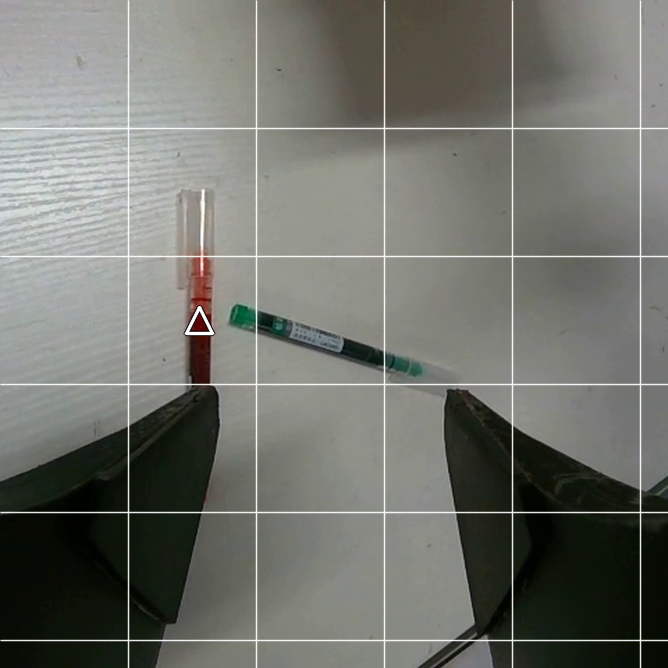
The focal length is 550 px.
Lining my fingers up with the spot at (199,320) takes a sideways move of 61mm to the left.
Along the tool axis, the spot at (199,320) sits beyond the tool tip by 78mm.
